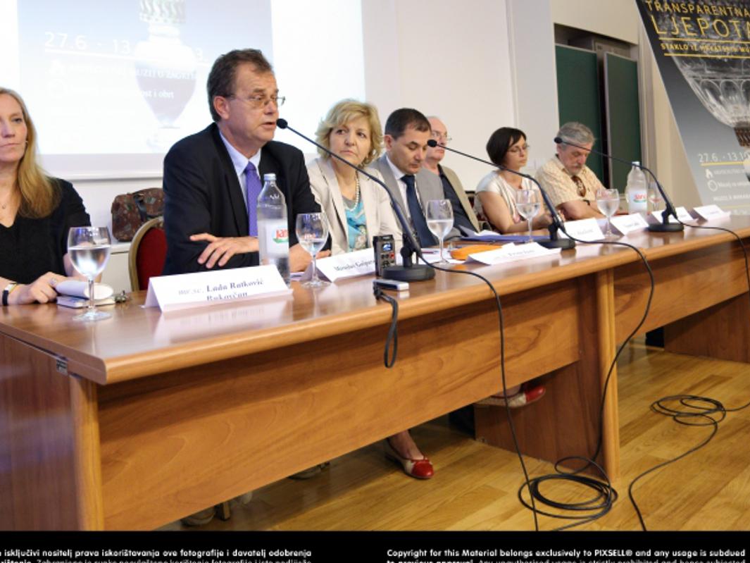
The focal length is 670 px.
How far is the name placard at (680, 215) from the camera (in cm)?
240.4
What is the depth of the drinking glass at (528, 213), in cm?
175.7
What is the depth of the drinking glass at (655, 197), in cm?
290.4
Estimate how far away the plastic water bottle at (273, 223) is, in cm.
137.0
